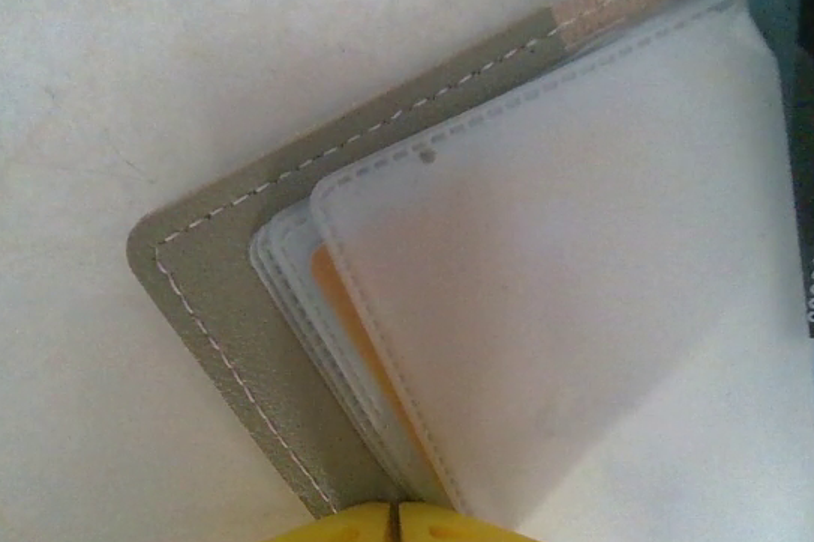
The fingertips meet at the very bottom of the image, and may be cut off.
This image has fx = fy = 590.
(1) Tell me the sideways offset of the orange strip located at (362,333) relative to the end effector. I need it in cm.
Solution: Left 0.4 cm
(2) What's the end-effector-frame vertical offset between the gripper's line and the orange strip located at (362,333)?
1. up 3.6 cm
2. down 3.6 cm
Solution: 1
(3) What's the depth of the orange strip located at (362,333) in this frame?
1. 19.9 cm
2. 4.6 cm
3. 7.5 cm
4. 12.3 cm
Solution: 3
